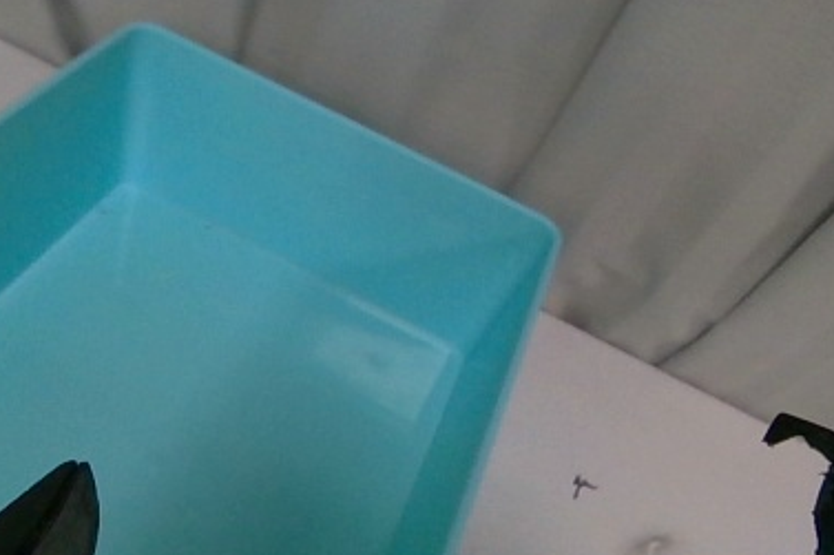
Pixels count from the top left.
Query: Can you confirm the teal bin at 520,244 lies to the right of the end effector? Reply YES or NO.
Result: YES
Query: Teleop check — nudging the hand 61 cm forward, would it still be short of the teal bin at 520,244? Reply YES or NO.
Result: NO
